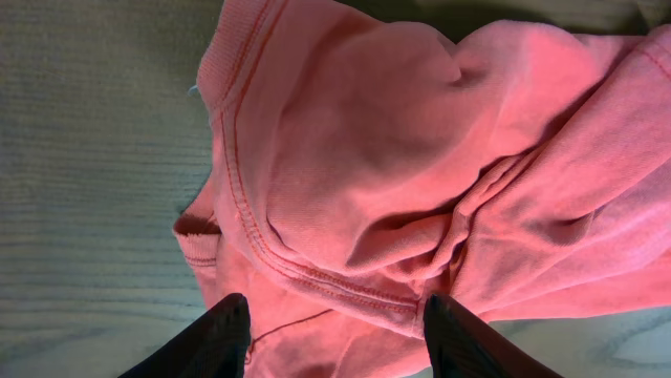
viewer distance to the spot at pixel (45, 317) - 18 cm
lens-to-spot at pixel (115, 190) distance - 17 cm
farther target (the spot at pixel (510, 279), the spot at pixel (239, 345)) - The spot at pixel (510, 279)
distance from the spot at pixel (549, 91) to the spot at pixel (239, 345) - 17 cm
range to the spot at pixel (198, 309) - 19 cm
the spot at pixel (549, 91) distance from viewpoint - 16 cm
